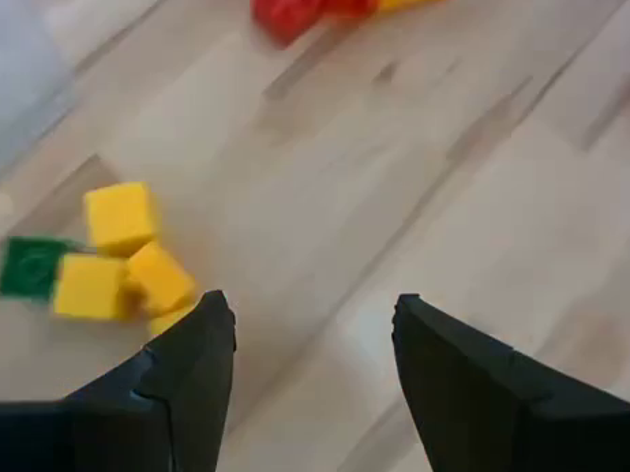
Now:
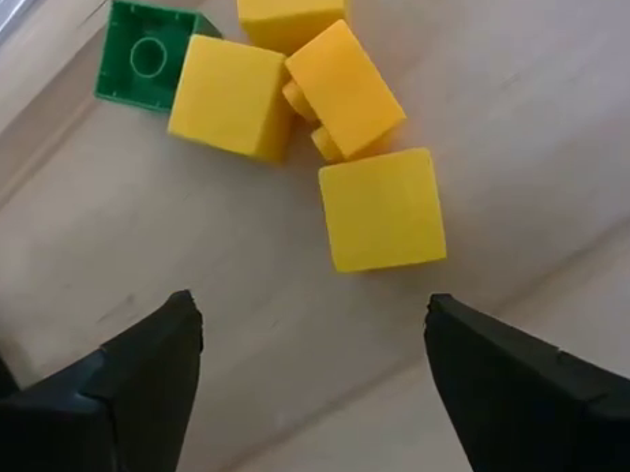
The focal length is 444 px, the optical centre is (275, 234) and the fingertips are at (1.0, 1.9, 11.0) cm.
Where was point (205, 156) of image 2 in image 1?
[69, 327]
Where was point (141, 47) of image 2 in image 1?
[28, 262]
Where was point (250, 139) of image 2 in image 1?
[105, 311]
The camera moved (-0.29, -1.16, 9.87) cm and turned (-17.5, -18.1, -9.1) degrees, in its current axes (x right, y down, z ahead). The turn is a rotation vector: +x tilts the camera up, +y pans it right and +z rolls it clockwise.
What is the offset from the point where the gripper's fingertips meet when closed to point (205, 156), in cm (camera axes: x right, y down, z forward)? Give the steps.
Match in image 1: (69, 327)
Lens distortion: small, but the parallax is too slight for a reliable depth
Estimated depth ≈ 16.1 cm
Right of the camera = (x − centre x) × depth / focal length = (205 − 275) × 16.1 / 444 = -2.5 cm
Down from the camera = (y − centre y) × depth / focal length = (156 − 234) × 16.1 / 444 = -2.8 cm
From the fingertips = (right, down, depth) − fingertips = (-2.5, -2.8, 16.1) − (1.0, 1.9, 11.0) = (-3.5, -4.7, 5.1) cm
Would closing now pinch that exact spot? no
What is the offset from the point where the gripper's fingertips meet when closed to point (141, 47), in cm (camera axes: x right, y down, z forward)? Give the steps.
Match in image 1: (28, 262)
Lens distortion: small
With the camera's turn undone = (28, 262) rotated by (17.5, 18.1, 9.1) degrees = (193, 102)
Disparity in y = 102 − 47 = 55 px
Pixels from centre = 102 − 234 = -132 px
Depth = (focal length × move down − pixels from centre × move ahead) / disparity = (444 × (-1.16) − (-132) × 9.87) / 55 = (-515.04 − (-1302.84)) / 55 = 787.8 / 55 = 14.3 cm
Right of the camera = (x − centre x) × depth / focal length = (141 − 275) × 14.3 / 444 = -4.3 cm
Down from the camera = (y − centre y) × depth / focal length = (47 − 234) × 14.3 / 444 = -6.0 cm
From the fingertips = (right, down, depth) − fingertips = (-4.3, -6.0, 14.3) − (1.0, 1.9, 11.0) = (-5.3, -7.9, 3.3) cm
Would closing now pinch that exact spot? no
